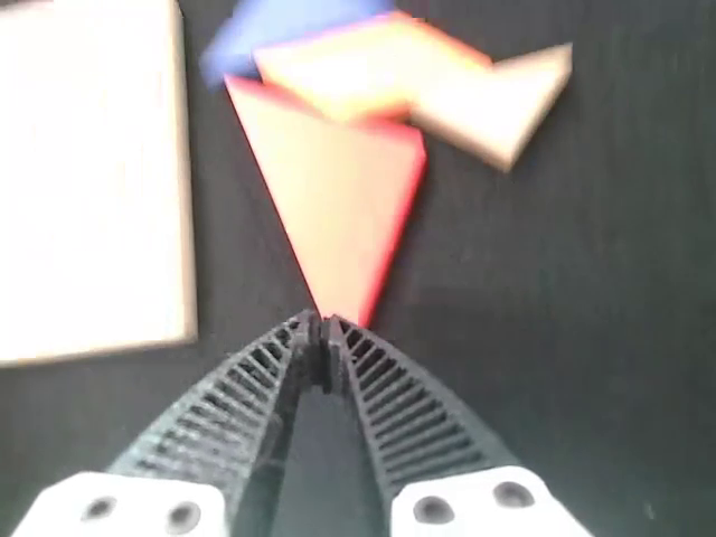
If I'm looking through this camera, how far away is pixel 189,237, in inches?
It's 6.7 in away.
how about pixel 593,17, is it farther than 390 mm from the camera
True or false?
False.
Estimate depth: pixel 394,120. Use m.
Around 0.164 m.
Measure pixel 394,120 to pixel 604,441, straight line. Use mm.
Estimated: 111 mm.
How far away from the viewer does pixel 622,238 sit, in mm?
It's 144 mm away.
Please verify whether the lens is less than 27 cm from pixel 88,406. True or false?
True.
